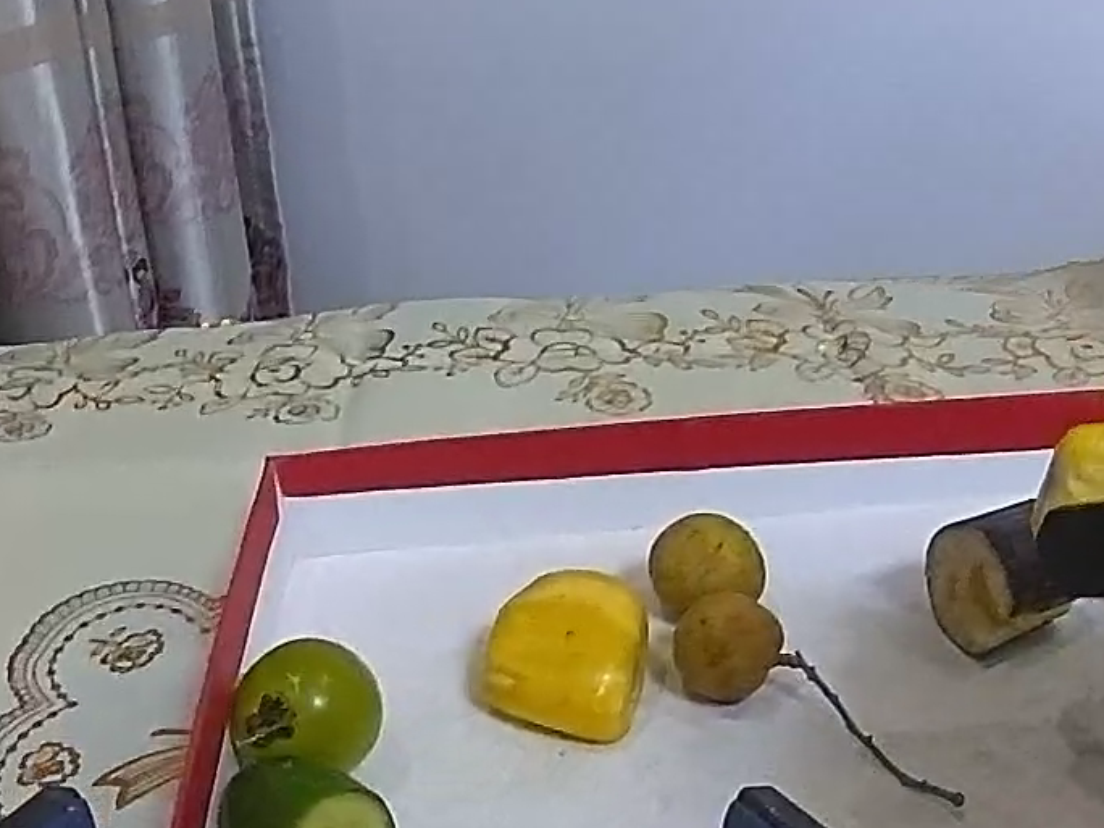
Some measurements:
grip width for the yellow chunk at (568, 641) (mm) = 38
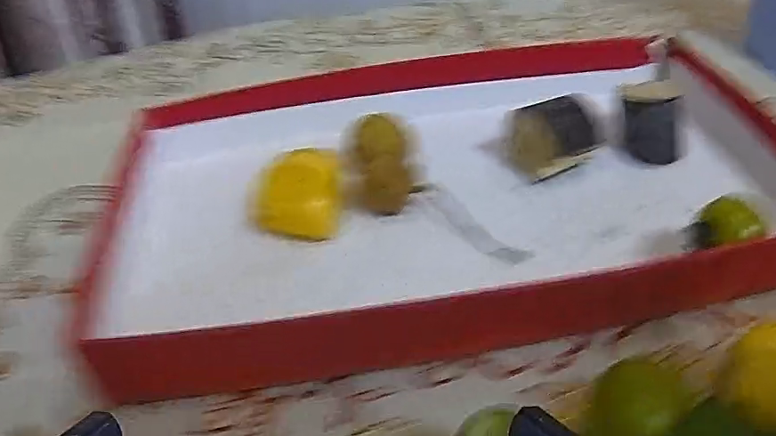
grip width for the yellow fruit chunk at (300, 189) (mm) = 38
